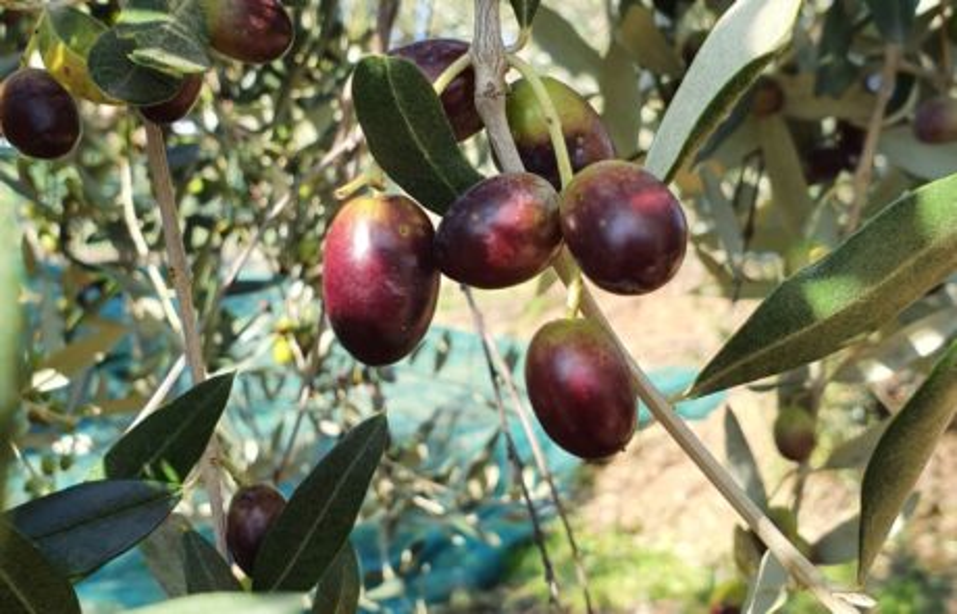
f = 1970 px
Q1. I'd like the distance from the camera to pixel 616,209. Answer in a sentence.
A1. The camera is separated from pixel 616,209 by 25.6 cm.

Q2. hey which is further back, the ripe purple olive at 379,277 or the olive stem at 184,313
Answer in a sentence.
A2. Between the ripe purple olive at 379,277 and the olive stem at 184,313, the more distant from the lens is the olive stem.

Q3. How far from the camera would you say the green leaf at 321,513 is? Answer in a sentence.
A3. The green leaf at 321,513 has a depth from the camera of 28.6 cm.

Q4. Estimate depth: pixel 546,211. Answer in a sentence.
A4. The distance from the camera to pixel 546,211 is 26.5 cm.

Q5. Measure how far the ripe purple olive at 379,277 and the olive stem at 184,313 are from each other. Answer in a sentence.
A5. The ripe purple olive at 379,277 and the olive stem at 184,313 are 5.8 cm apart.

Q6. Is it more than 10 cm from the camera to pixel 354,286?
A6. Yes.

